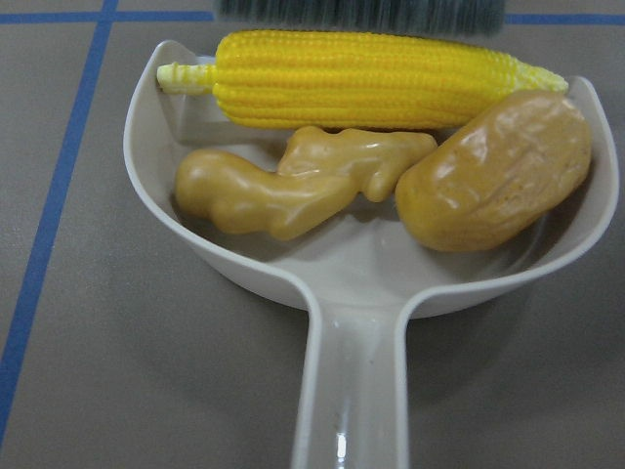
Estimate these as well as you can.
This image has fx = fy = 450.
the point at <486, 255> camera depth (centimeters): 23
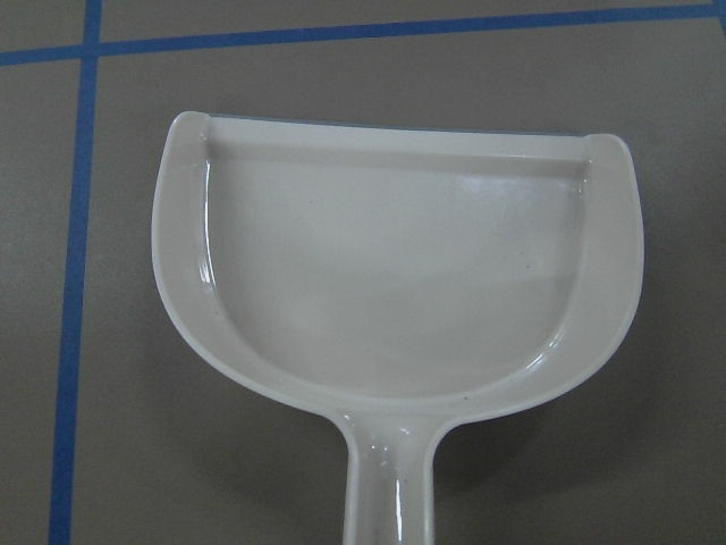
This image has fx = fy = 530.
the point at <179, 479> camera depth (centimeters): 26
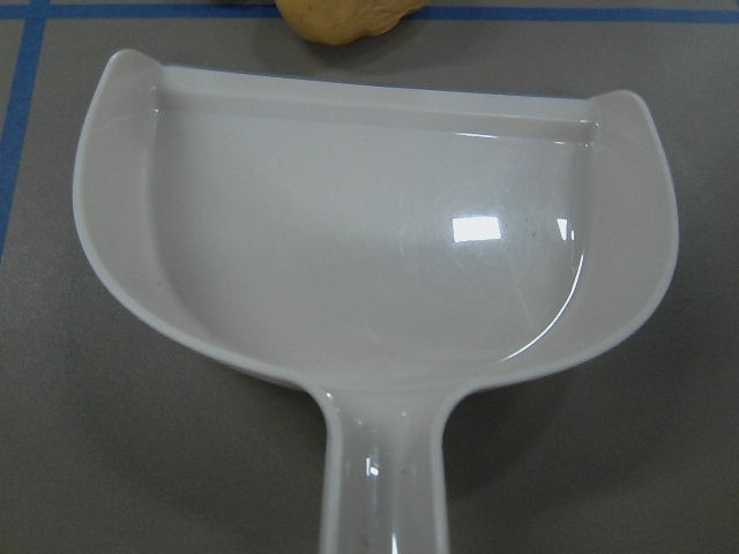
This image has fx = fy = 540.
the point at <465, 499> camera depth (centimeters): 20
